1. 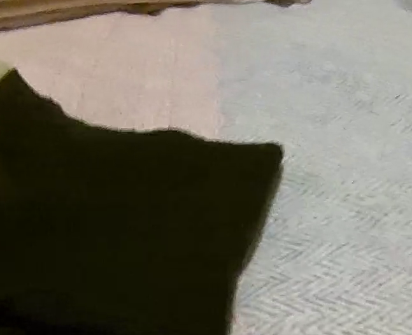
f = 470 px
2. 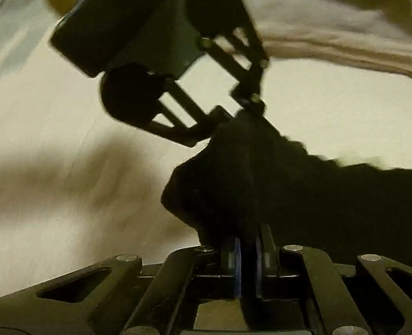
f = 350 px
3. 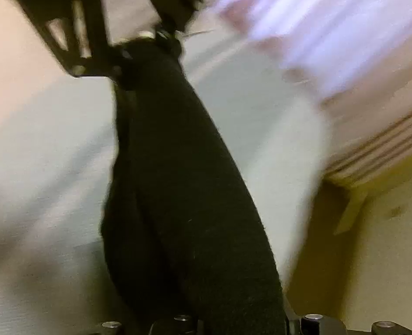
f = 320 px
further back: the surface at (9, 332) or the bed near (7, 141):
The bed near (7, 141).
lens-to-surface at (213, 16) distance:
116.7 centimeters.
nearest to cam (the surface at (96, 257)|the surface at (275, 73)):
The surface at (96, 257).
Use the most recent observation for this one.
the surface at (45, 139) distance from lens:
64.2 centimeters.
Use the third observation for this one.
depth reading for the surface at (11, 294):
46.1 centimeters.
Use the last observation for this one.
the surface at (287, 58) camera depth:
165.9 centimeters.
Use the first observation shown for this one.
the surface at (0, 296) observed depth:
15.9 centimeters.
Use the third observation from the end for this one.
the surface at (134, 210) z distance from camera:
19.0 centimeters.
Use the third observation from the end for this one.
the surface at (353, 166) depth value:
25.1 centimeters.
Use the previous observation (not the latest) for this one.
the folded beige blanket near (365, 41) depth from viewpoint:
49.7 centimeters.
